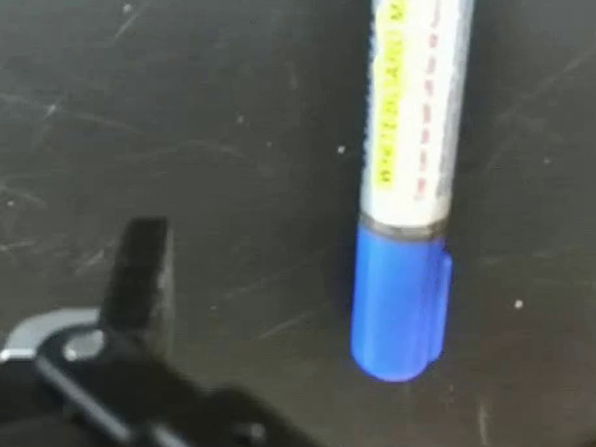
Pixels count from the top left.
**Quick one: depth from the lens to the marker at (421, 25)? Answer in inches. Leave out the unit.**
6.6

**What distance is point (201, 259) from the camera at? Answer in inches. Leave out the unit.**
8.3

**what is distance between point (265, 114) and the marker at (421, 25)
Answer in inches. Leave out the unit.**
1.6

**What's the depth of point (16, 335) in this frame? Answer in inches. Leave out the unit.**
8.4

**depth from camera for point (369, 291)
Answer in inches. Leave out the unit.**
7.9

